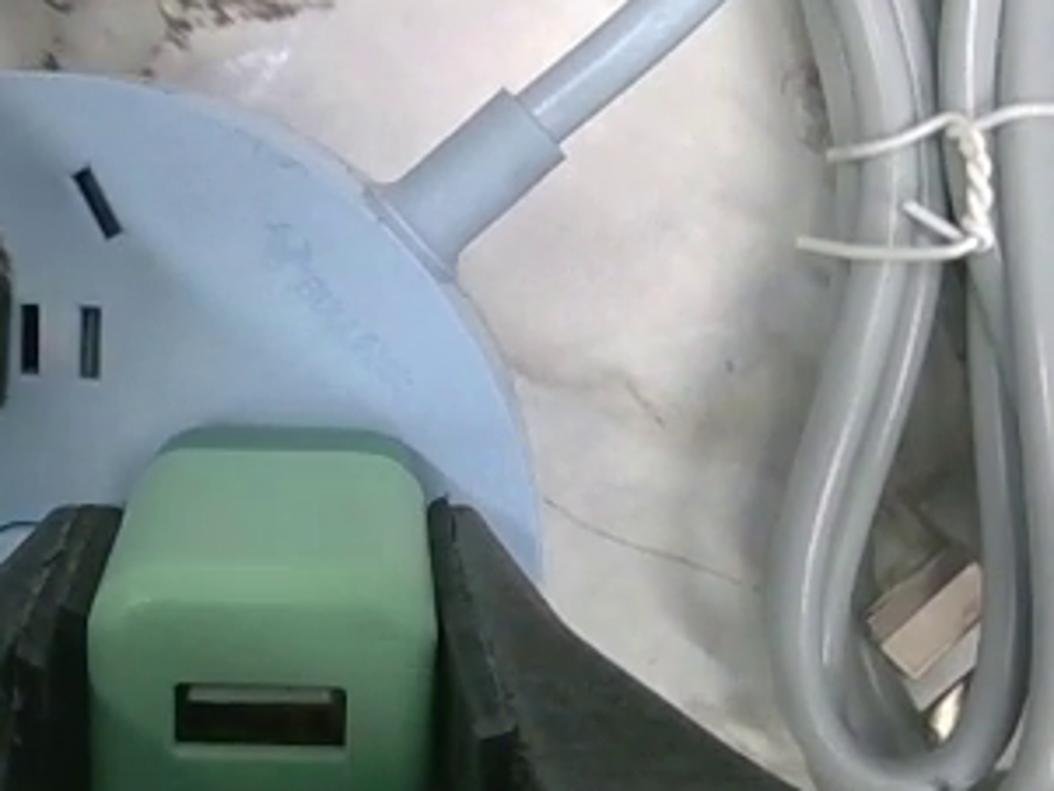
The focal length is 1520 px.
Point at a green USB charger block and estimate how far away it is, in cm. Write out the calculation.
Position in the image: (260, 610)
Endpoints: (92, 749), (428, 749)
Apparent size = 428 - 92 = 336 px
True size: about 2.4 cm
Distance = focal length * true size / apparent size = 1520 * 2.4 / 336 = 10.9 cm
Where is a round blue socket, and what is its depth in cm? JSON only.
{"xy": [229, 306], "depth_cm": 15.3}
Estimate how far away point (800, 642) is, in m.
0.199
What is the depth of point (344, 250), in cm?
15.1
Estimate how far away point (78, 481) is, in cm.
15.5
